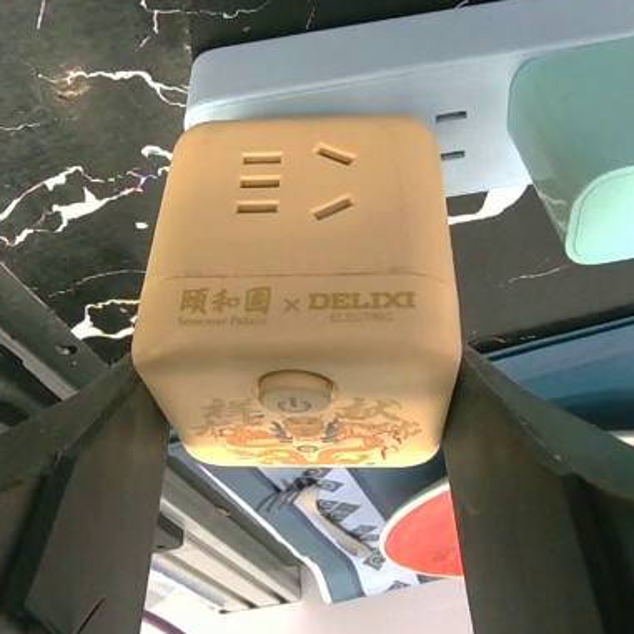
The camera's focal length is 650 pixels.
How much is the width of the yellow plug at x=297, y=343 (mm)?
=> 56 millimeters
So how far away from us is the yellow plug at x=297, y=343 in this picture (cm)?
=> 10.9 centimeters
